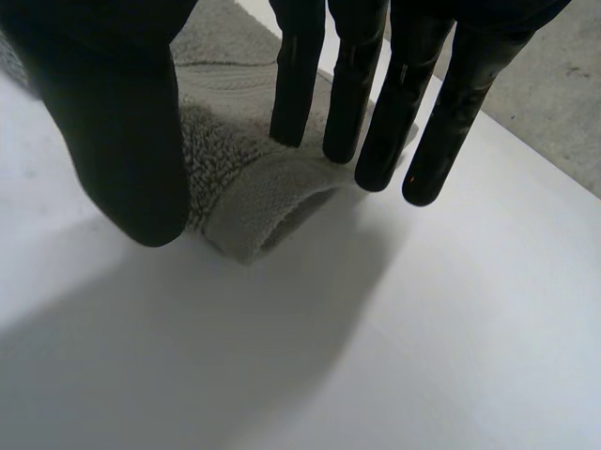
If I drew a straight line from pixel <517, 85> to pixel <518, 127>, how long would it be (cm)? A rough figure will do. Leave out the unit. 6
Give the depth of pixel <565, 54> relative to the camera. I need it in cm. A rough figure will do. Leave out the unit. 50
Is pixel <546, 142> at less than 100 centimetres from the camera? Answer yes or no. Yes
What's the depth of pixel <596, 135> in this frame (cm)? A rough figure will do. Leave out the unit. 51
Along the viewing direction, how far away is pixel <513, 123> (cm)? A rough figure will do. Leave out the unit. 56
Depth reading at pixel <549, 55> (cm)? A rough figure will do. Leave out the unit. 51
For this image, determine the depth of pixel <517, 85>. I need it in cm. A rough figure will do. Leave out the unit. 54
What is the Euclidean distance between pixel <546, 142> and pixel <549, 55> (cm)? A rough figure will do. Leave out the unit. 12
